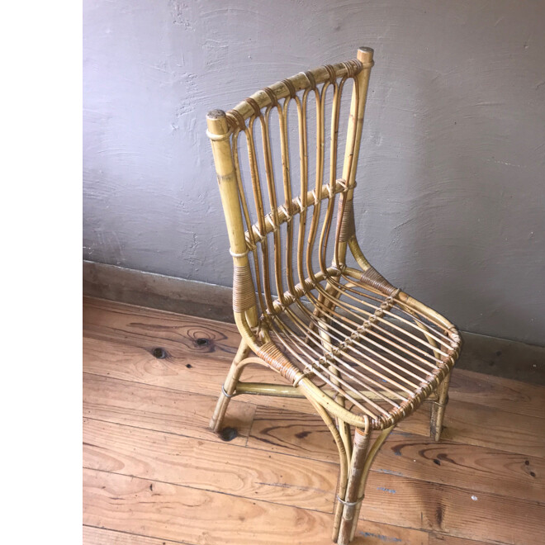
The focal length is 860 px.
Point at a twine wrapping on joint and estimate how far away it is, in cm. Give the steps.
Position in the image: (243, 289)
Endpoints: (242, 264), (244, 311)
Size in the image = sqrt((244 - 242)**2 + (311 - 264)**2) = 47 px
True size ~ 7.2 cm
Depth = focal length * true size / size in the image = 860 * 7.2 / 47 = 131.7 cm
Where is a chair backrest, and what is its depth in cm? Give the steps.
Position in the image: (291, 182)
Endpoints: (253, 325), (318, 68)
Size in the image = sqrt((318 - 253)**2 + (325 - 68)**2) = 265 px
True size ~ 42.1 cm
Depth = focal length * true size / size in the image = 860 * 42.1 / 265 = 136.6 cm
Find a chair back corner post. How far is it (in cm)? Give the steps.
Position in the image: (353, 149)
Endpoints: (340, 264), (365, 48)
Size in the image = sqrt((365 - 340)**2 + (264 - 48)**2) = 217 px
True size ~ 34.6 cm
Depth = focal length * true size / size in the image = 860 * 34.6 / 217 = 137.1 cm
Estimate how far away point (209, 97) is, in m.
1.485
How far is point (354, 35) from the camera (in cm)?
138.3
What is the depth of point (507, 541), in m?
1.485
